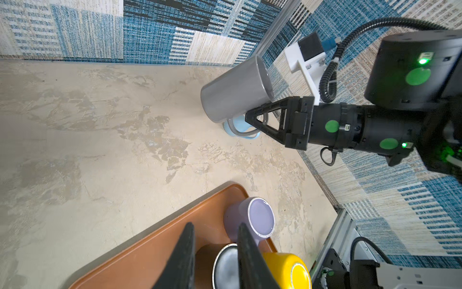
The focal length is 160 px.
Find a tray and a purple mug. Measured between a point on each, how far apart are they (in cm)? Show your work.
Tray: at (133, 269), depth: about 27.3 cm
Purple mug: at (251, 212), depth: about 33.2 cm
Offset across the image: about 21.8 cm
Depth offset = 33.2 - 27.3 = 5.9 cm
Distance = sqrt(offset across the image^2 + depth offset^2) = sqrt(21.8^2 + 5.9^2) = 22.6 cm
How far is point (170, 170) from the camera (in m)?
0.38
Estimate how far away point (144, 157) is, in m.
0.37
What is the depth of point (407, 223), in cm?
52.8
